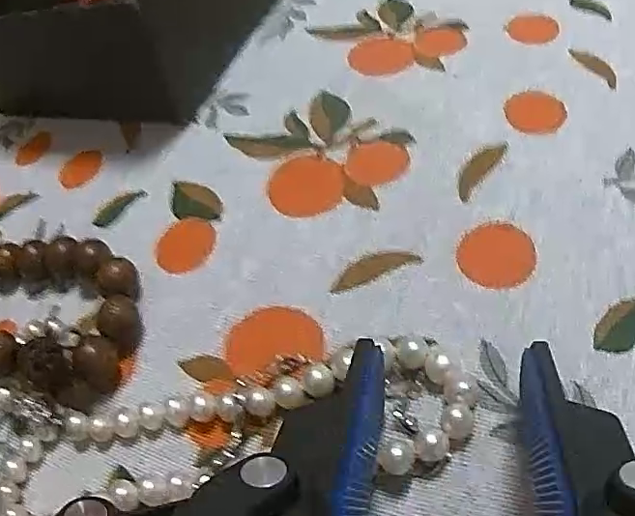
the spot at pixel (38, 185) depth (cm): 22.4
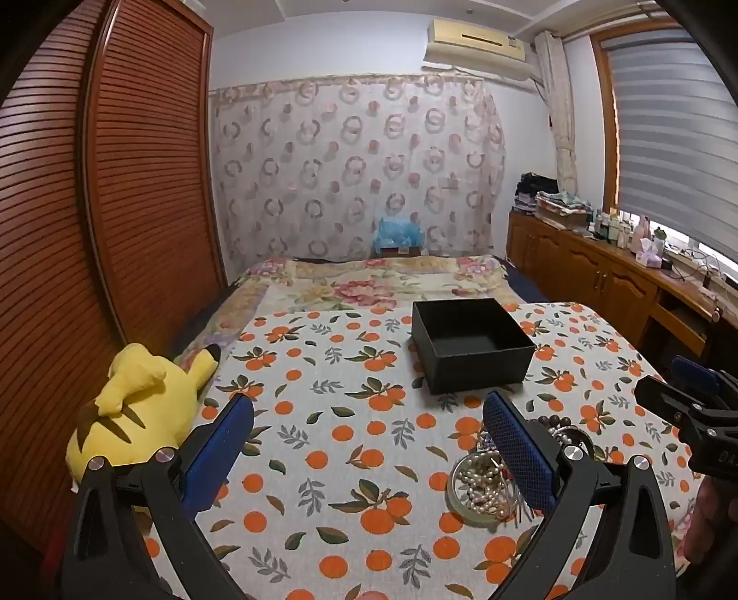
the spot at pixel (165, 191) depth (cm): 76.2
